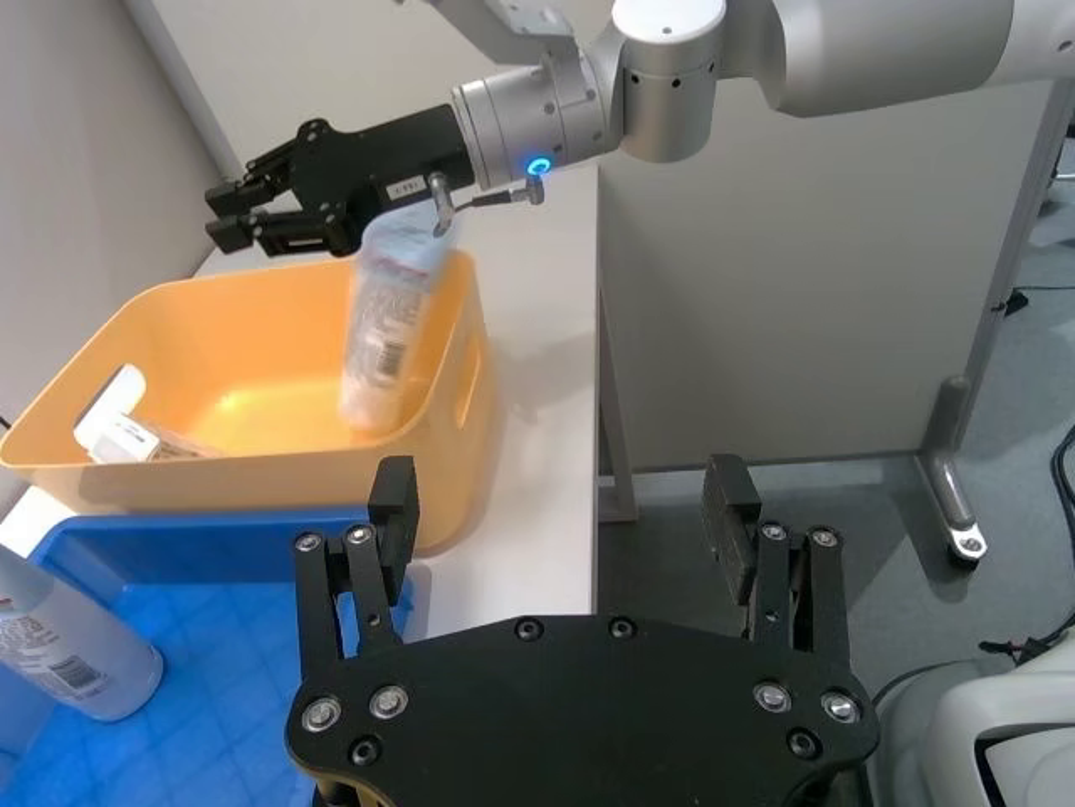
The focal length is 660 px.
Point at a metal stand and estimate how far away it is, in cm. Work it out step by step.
Position in the image: (968, 547)
Opposite edges: (940, 387), (959, 562)
Span in pixels = sqrt((959 - 940)^2 + (562 - 387)^2) = 176 px
True span: about 35.9 cm
Depth = focal length * true span / span in pixels = 660 * 35.9 / 176 = 134.6 cm
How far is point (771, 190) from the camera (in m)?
0.967
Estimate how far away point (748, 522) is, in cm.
16.9
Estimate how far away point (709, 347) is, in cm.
119.2
